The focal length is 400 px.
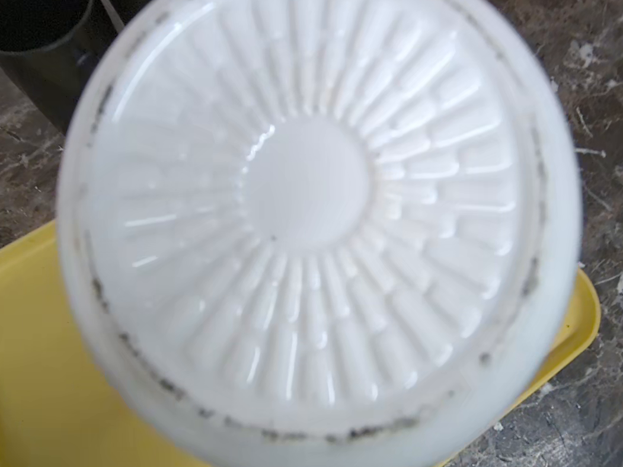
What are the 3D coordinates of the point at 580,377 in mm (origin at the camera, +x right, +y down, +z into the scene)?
(177, 89, 267)

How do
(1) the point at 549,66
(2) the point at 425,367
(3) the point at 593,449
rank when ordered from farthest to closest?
(1) the point at 549,66 > (3) the point at 593,449 > (2) the point at 425,367

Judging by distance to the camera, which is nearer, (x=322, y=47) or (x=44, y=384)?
(x=322, y=47)

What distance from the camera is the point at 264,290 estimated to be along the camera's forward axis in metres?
0.066

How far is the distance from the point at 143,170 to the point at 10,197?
32.8 centimetres

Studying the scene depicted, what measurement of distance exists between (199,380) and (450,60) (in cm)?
6.3

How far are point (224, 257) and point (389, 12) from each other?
0.048 m

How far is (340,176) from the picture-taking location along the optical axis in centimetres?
6.9

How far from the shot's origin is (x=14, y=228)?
0.306 metres

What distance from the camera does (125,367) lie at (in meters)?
0.061

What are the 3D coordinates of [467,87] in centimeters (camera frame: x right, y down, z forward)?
(2.6, -2.3, 6.7)

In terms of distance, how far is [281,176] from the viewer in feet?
0.230

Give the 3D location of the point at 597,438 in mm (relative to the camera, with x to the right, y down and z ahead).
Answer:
(180, 121, 255)

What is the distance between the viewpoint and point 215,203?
6.9 cm

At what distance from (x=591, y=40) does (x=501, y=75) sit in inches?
15.45

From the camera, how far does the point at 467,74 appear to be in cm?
6.7

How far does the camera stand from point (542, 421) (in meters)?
0.258

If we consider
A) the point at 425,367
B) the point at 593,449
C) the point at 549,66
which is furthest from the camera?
the point at 549,66

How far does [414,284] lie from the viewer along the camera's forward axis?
0.213ft

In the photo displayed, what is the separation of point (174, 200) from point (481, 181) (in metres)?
0.052

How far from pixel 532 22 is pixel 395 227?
1.307 feet

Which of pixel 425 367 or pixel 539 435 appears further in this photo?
pixel 539 435

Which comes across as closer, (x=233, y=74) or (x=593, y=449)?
(x=233, y=74)
